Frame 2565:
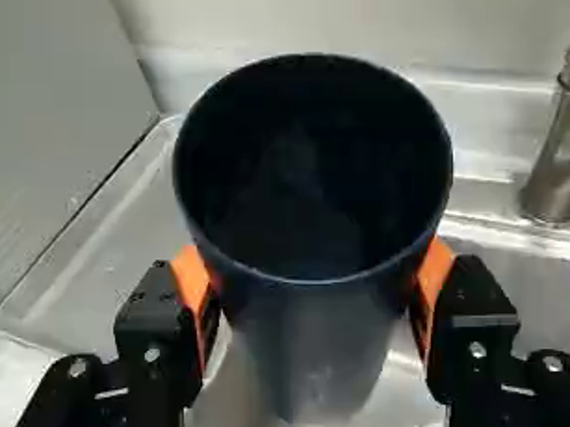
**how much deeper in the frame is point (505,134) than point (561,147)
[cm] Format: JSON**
{"estimate_cm": 12.7}

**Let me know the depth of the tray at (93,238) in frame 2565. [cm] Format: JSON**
{"estimate_cm": 51.7}

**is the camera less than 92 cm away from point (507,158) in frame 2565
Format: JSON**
{"estimate": true}

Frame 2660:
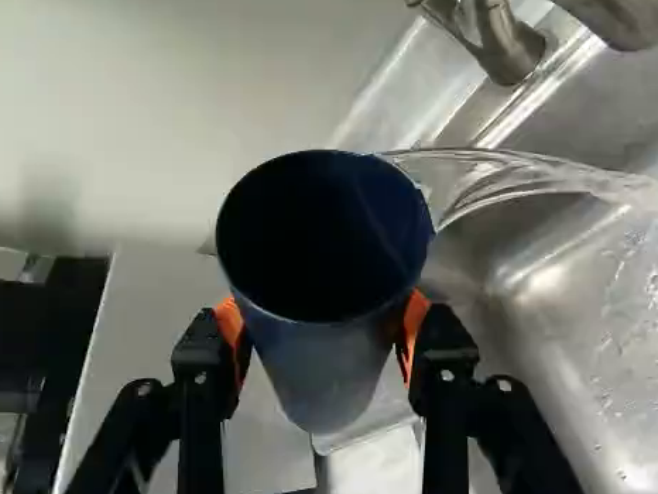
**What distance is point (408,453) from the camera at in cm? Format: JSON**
{"estimate_cm": 38.5}

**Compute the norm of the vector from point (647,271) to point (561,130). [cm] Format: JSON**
{"estimate_cm": 20.5}

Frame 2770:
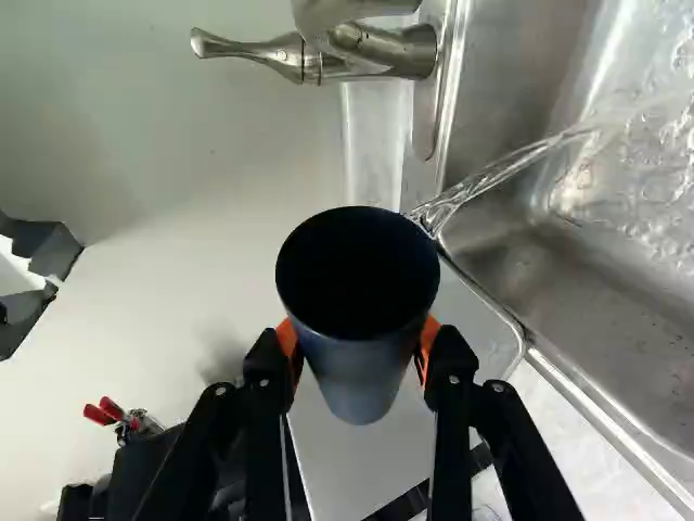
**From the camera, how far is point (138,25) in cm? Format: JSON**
{"estimate_cm": 28.1}

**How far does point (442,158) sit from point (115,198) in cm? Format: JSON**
{"estimate_cm": 47.7}

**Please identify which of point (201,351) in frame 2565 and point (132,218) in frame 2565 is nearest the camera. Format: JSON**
{"estimate": "point (201,351) in frame 2565"}

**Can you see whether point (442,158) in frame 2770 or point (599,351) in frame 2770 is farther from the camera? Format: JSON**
{"estimate": "point (442,158) in frame 2770"}

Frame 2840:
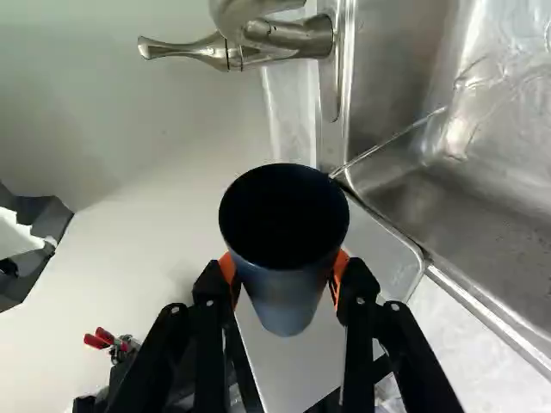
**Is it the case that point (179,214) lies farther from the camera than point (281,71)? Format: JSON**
{"estimate": true}

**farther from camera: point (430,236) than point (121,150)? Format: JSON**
{"estimate": false}

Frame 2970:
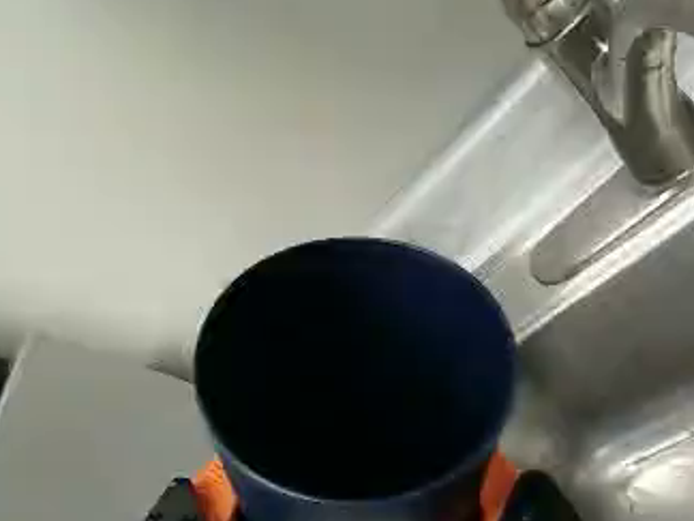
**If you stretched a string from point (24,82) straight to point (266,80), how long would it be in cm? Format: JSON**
{"estimate_cm": 18.6}

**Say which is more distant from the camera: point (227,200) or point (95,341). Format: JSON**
{"estimate": "point (95,341)"}

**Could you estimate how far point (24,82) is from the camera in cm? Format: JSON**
{"estimate_cm": 43.0}

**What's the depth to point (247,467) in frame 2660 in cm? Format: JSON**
{"estimate_cm": 42.0}

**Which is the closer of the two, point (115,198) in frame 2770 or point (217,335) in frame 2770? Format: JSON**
{"estimate": "point (115,198) in frame 2770"}

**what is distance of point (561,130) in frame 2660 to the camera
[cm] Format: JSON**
{"estimate_cm": 37.0}

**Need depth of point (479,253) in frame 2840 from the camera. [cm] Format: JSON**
{"estimate_cm": 29.1}

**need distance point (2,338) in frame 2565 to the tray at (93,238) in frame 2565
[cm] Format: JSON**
{"estimate_cm": 12.3}

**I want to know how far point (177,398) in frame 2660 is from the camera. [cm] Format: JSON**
{"estimate_cm": 12.4}

